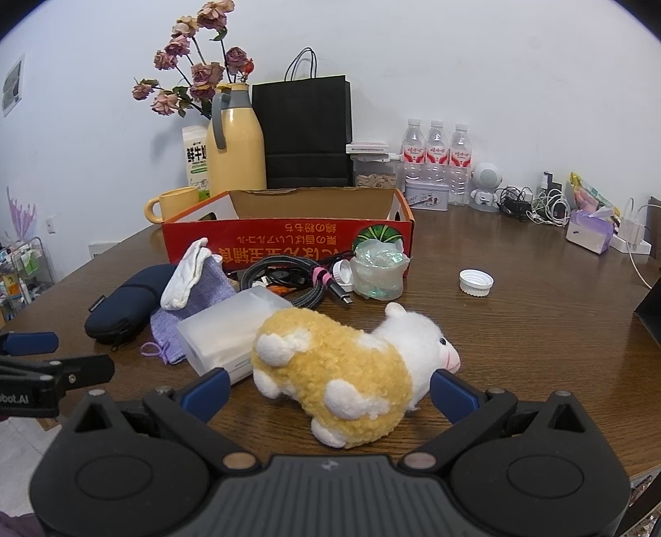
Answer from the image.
[request] Need depth of point (419, 91) from the camera. Reply in plain English.
[reply] Maybe 65.6 centimeters.
[request] Along the viewing direction, how far away is point (217, 283)? Reply in plain English.
[reply] Its depth is about 27.7 centimeters.
[request] Checking: how far is point (347, 88) from my camera right now? Reply in plain English.
[reply] That's 61.1 centimeters.
[request] Distance from camera to point (298, 135): does it exceed 40 centimeters?
[reply] yes
